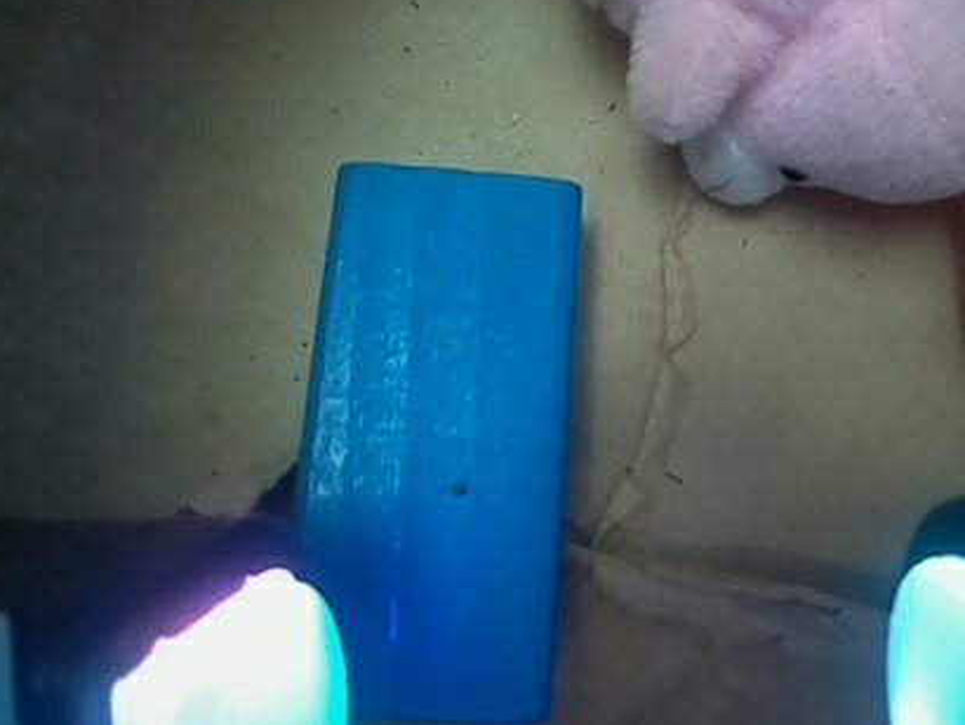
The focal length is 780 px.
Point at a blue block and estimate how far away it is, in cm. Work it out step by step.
Location: (434, 439)
Endpoints: (415, 718), (452, 173)
Apparent size = √((452 − 415)² + (718 − 173)²) = 546 px
True size ≈ 6.3 cm
Distance = focal length × true size ÷ apparent size = 780 × 6.3 ÷ 546 = 9.0 cm
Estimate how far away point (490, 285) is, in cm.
9.3
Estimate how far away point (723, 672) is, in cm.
10.7
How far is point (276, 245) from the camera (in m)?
0.11
